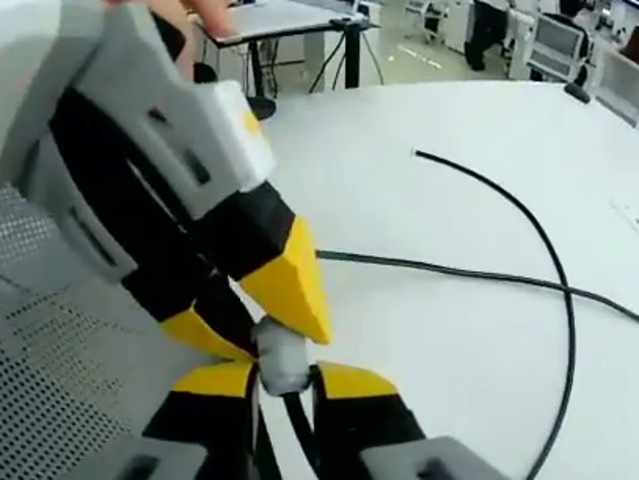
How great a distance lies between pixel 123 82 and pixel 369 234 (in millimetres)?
282

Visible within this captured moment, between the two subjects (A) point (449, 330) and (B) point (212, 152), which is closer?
(B) point (212, 152)

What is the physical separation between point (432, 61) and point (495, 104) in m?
2.991

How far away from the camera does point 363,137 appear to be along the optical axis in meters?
0.463

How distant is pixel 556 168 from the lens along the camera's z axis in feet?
1.410

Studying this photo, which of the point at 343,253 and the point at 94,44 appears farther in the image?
the point at 343,253

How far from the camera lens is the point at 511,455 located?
0.175 metres

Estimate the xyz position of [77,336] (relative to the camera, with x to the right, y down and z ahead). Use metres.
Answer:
(-0.217, 0.093, 0.233)

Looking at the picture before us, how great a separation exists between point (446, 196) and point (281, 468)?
12.92 inches

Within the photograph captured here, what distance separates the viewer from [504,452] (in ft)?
0.585

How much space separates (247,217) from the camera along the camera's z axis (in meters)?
0.088

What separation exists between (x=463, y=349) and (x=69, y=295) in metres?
0.367

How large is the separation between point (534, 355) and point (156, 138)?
306 mm

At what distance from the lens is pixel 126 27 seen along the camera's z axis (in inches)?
2.35

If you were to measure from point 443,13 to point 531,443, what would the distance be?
4444 millimetres

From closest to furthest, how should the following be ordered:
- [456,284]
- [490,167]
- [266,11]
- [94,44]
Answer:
1. [94,44]
2. [456,284]
3. [490,167]
4. [266,11]

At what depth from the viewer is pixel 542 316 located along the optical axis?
0.844ft

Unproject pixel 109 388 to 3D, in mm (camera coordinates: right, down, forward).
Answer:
(-165, 124, 208)

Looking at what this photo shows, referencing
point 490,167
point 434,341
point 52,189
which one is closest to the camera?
point 52,189

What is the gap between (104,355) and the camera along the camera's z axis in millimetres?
227

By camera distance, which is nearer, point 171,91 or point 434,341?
point 171,91

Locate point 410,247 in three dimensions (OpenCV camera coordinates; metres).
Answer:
(0.090, 0.008, 0.319)

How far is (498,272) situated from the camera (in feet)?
0.966
